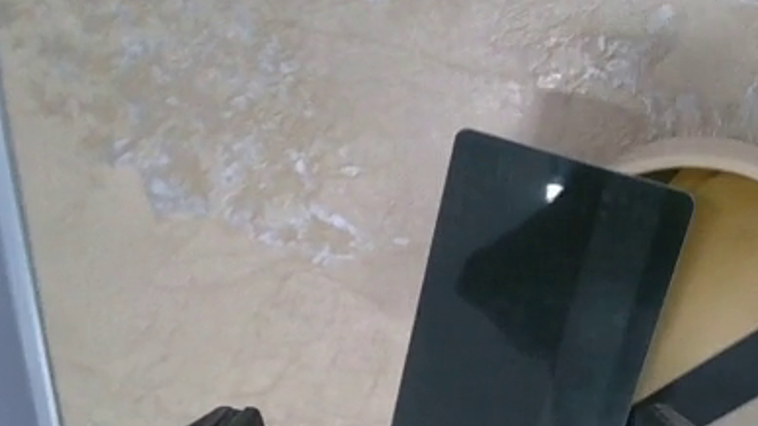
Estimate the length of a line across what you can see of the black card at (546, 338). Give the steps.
Physical size ≈ 5.3 cm
Endpoints: (419, 302), (641, 365)
Size in the image = √((641 - 419)² + (365 - 302)²) = 231 px
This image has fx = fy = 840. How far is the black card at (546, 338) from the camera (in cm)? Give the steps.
Depth = focal length · physical size / size in the image = 840 · 5.3 / 231 = 19.3 cm
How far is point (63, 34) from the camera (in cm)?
25.4
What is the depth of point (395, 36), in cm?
22.5
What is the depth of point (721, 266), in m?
0.183
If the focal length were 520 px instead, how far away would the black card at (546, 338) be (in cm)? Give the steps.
Depth = focal length · physical size / size in the image = 520 · 5.3 / 231 = 11.9 cm
